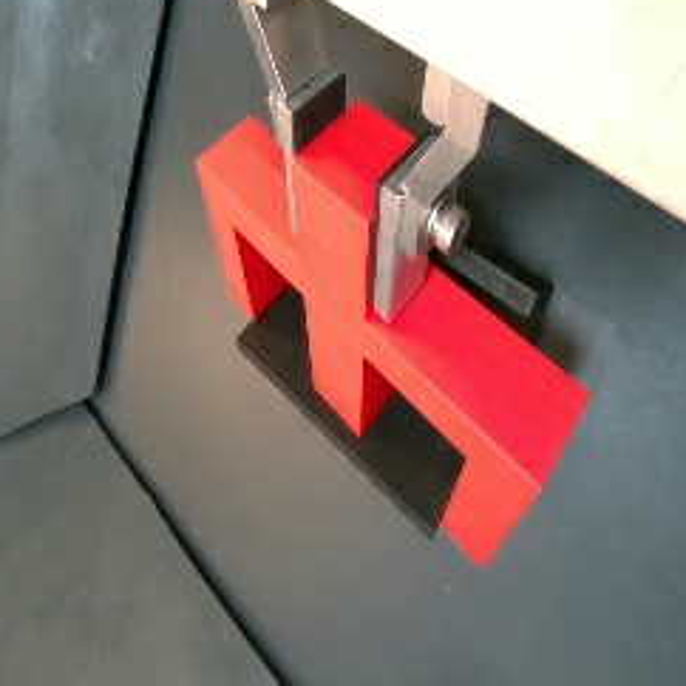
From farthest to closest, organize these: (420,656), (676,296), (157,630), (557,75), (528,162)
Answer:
(157,630)
(420,656)
(528,162)
(676,296)
(557,75)

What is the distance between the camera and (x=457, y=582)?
0.712 ft

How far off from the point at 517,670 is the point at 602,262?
0.142m

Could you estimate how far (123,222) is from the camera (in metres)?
0.330

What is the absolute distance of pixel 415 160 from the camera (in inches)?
4.54

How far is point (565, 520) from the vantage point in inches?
7.46

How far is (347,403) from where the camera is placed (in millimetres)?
191

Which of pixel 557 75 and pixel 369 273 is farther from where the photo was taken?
pixel 369 273

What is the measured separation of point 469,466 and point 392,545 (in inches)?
4.20

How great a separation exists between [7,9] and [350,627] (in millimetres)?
346

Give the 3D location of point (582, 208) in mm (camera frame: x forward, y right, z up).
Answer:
(177, 95, 40)

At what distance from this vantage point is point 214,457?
299 mm

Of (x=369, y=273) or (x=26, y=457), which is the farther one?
(x=26, y=457)

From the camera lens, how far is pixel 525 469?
12.3 centimetres

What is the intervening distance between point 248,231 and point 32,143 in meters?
0.214

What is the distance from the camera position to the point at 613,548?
181 mm

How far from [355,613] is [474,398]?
15.9 centimetres

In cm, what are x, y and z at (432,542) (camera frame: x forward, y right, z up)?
(22.2, 4.5, -7.5)

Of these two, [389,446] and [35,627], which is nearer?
[389,446]

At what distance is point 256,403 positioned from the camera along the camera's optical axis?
27.5cm

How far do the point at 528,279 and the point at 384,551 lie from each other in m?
0.131

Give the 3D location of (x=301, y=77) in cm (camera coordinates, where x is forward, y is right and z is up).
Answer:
(12.7, -1.2, 5.7)

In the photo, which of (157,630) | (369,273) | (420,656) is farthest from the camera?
(157,630)
